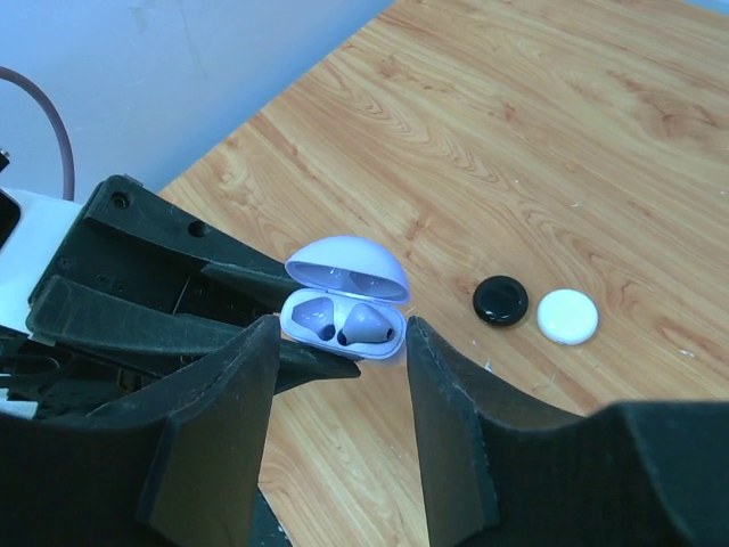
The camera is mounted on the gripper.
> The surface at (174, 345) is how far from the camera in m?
0.170m or so.
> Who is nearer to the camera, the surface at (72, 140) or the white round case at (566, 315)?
the white round case at (566, 315)
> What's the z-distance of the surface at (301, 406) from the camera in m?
0.429m, roughly.
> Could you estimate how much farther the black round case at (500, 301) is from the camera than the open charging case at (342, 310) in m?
Depth difference is 0.241m.
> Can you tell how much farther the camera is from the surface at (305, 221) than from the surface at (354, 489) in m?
That's about 0.145m.
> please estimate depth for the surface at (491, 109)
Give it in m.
Roughly 0.526m.
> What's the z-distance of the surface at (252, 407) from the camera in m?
Depth: 0.112m.
